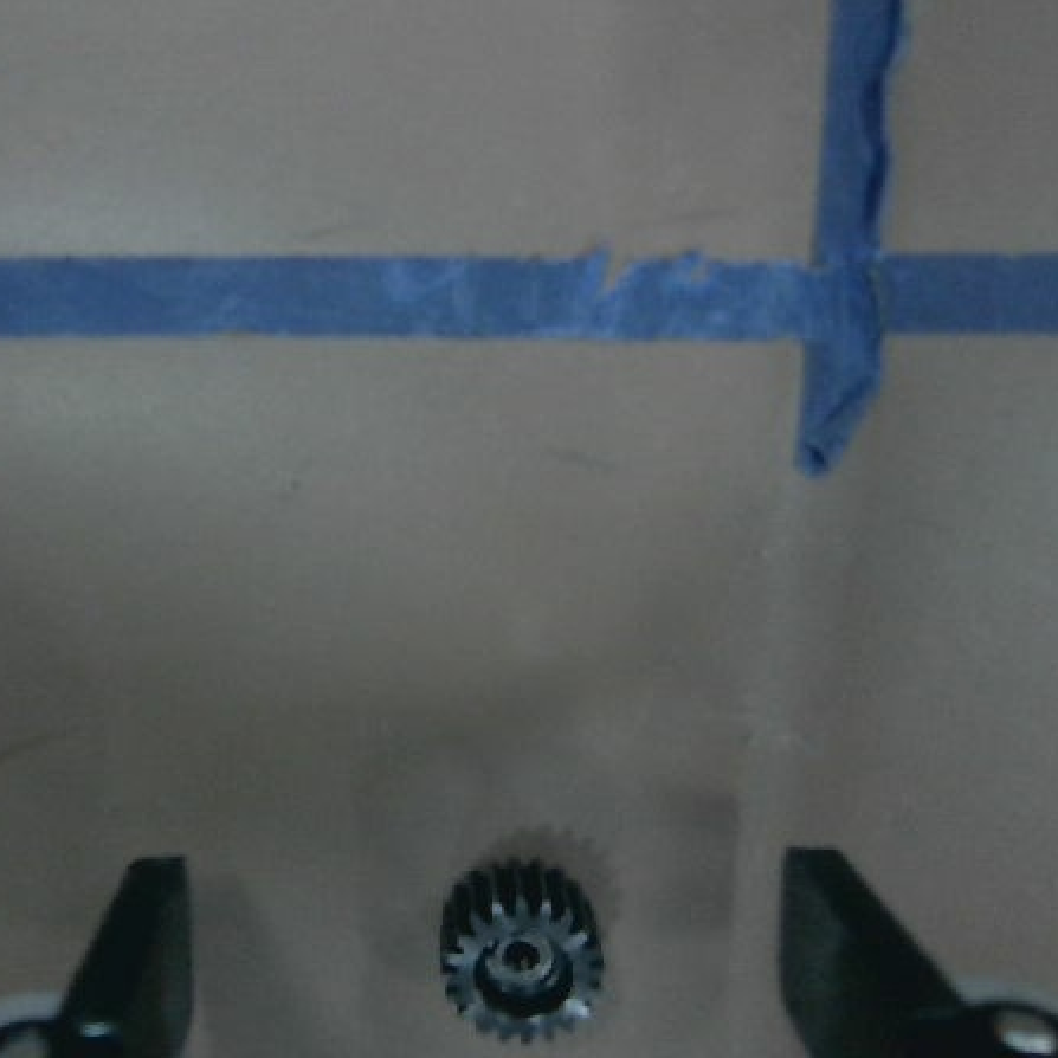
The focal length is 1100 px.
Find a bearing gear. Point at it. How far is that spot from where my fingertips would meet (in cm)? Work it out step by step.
Where the fingertips would meet: at (479, 887), depth ≈ 16.0 cm
Bearing gear: at (521, 957), depth ≈ 15.2 cm
Ahead = object depth - fingertip depth = 15.2 - 16.0 = -0.8 cm
Right of the fingertips ≈ 0.5 cm
Down from the fingertips ≈ 0.7 cm
Straight-line distance = sqrt(ahead^2 + right^2 + down^2) = sqrt((-0.8)^2 + 0.5^2 + 0.7^2) = 1.2 cm
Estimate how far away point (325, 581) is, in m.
0.15
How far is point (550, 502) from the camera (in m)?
0.14
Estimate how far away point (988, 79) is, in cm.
13.2
